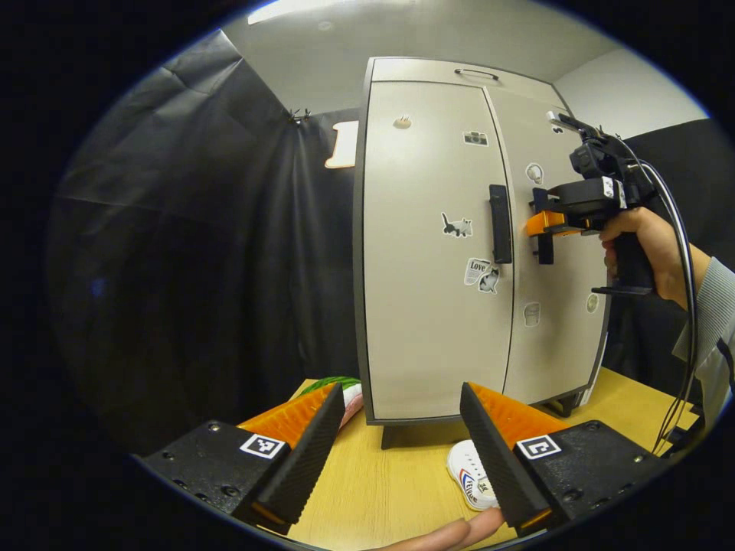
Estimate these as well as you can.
Query: Measure how far the surface at (460, 269) and the surface at (425, 279) are from each other.
Result: 2 inches.
Query: The surface at (562, 126) — depth?
Result: 12 inches.
Query: Which one is more distant from the lens: the handle near (543, 237) or the surface at (383, 414)?
Result: The surface at (383, 414).
Query: Is the camera more than 23 inches away from the cabinet near (442, 245)?
Result: No.
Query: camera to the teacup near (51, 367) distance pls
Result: No teacup in view, so I can't say.
